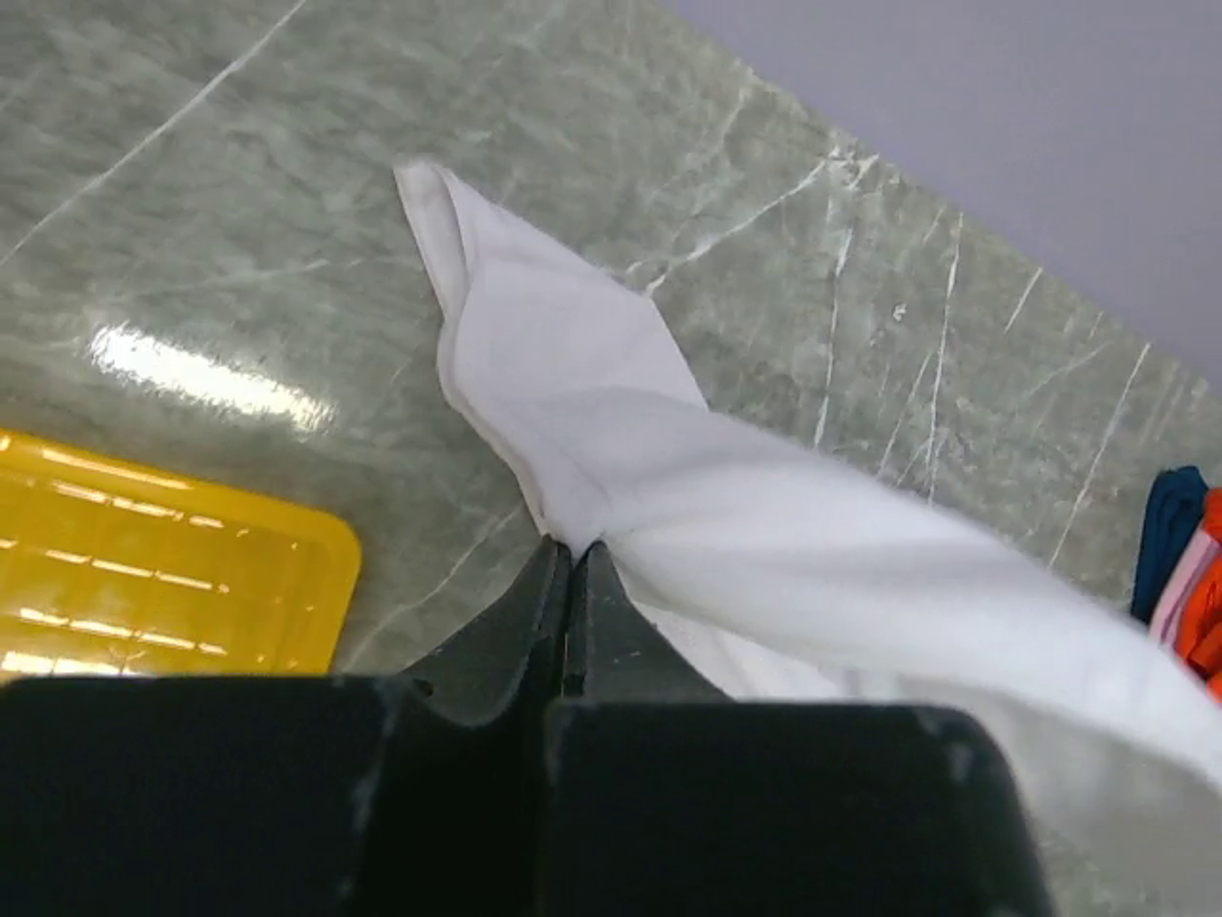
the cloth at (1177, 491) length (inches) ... 5.5
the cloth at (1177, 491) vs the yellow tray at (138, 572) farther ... cloth
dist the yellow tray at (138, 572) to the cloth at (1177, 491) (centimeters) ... 74.8
